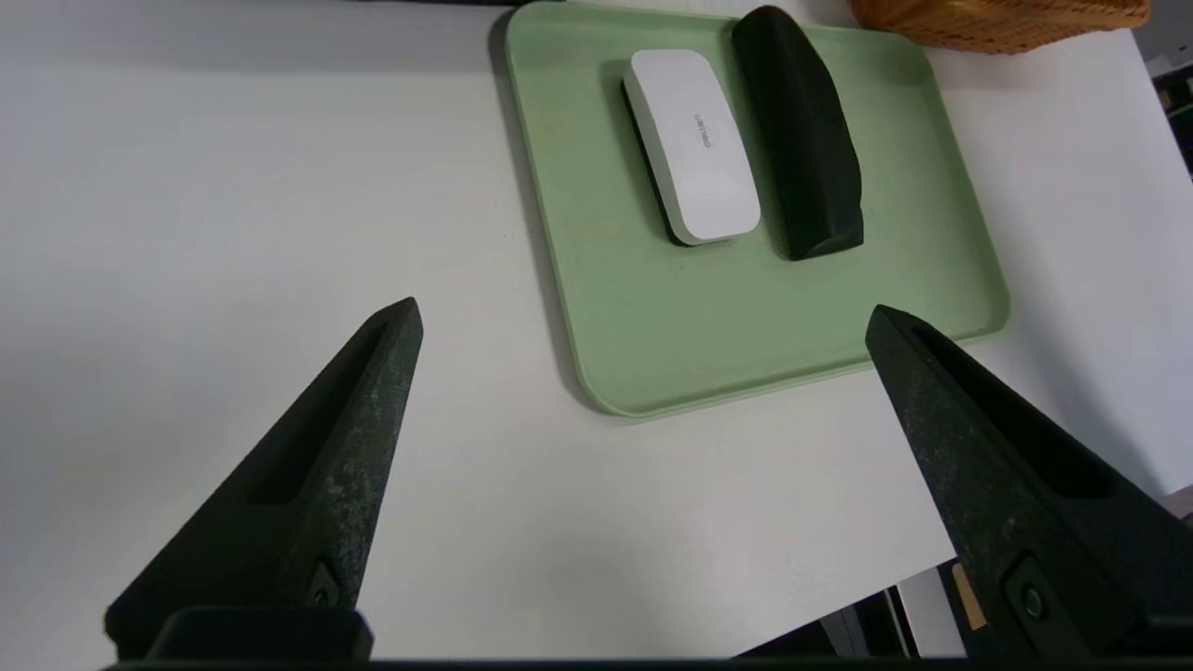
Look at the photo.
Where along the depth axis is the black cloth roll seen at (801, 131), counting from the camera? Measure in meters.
I'd say 0.401 meters.
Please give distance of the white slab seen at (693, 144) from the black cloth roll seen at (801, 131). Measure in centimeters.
About 8.7 centimeters, straight-line.
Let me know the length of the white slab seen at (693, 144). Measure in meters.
I'd guess 0.129 meters.
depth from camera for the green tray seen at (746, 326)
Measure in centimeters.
38.9 centimeters or so.
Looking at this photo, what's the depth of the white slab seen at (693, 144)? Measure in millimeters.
It's roughly 366 millimeters from the lens.
